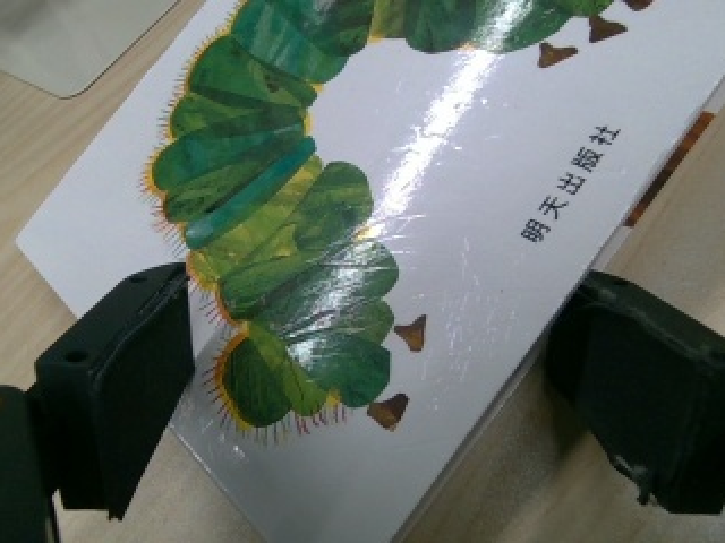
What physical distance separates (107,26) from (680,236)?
23.2 cm

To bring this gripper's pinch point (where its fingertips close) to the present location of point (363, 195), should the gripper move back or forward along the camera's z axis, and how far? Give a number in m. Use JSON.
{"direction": "back", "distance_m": 0.023}

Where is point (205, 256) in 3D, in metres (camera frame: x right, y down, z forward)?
(-0.032, -0.003, 0.098)

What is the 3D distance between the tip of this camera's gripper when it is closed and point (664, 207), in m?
0.073

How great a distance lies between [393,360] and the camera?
3.20 inches

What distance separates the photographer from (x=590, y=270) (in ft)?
0.262

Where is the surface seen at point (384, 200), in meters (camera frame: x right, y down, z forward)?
(0.004, -0.013, 0.090)

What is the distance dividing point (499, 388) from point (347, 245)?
0.035m

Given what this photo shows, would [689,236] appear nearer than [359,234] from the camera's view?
No

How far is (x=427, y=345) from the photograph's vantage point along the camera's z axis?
8.1 cm

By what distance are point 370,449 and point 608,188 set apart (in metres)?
0.056

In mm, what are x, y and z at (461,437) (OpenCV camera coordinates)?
(15, 26, 76)

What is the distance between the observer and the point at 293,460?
8.1cm

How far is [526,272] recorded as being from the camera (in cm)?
8.0

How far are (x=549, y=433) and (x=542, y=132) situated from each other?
0.058 m

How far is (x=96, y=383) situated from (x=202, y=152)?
62 mm

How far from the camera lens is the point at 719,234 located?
0.115 m

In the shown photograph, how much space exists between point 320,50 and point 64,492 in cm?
9.2

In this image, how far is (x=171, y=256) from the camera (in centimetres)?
10.1

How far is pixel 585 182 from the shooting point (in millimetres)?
82

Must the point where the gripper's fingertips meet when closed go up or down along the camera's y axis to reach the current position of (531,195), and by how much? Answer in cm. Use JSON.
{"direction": "up", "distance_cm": 2.0}

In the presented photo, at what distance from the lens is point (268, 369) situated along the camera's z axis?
0.284 ft

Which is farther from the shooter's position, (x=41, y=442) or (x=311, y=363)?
(x=311, y=363)

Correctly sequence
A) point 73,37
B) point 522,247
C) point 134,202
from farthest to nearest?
point 73,37, point 134,202, point 522,247

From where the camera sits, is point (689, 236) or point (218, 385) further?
point (689, 236)

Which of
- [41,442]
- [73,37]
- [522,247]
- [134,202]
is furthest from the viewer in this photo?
[73,37]

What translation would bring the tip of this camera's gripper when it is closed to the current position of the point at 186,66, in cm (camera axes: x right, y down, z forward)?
(-4.6, -5.9, 0.7)
